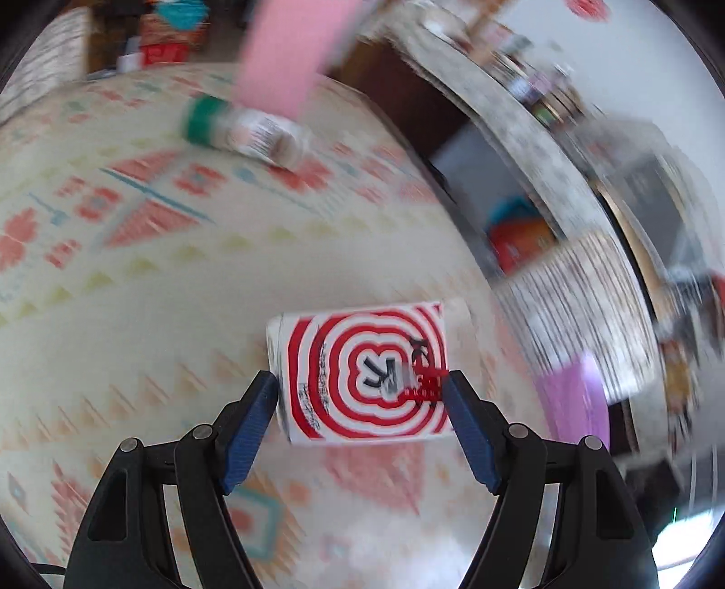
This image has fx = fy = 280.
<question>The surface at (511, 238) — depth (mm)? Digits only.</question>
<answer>1080</answer>
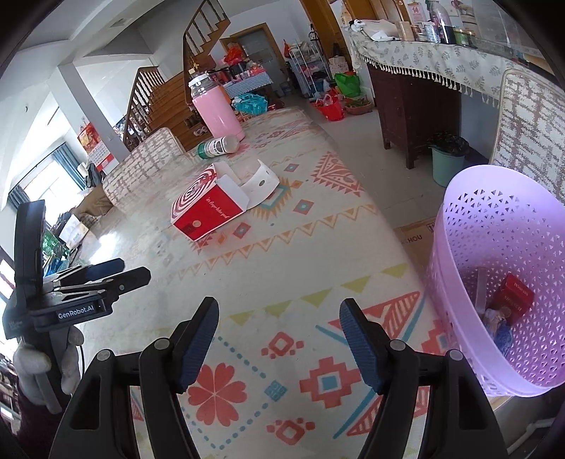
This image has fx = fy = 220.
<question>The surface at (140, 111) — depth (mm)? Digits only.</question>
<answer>2878</answer>
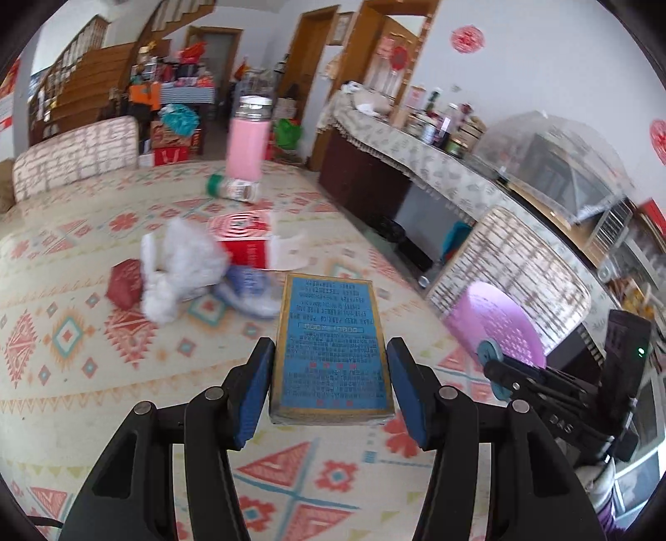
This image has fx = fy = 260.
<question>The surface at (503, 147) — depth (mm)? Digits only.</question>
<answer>775</answer>
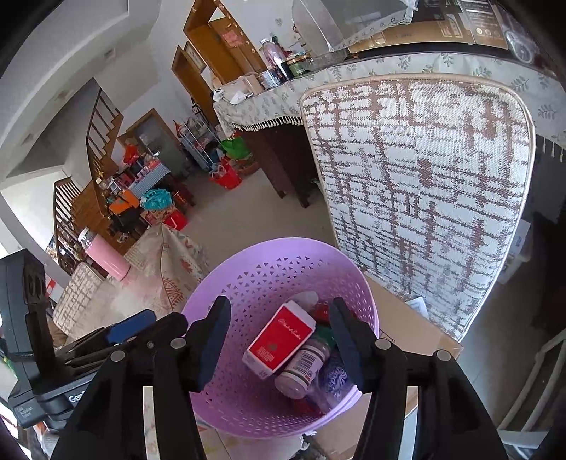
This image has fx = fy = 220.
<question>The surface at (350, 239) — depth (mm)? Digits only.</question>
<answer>517</answer>
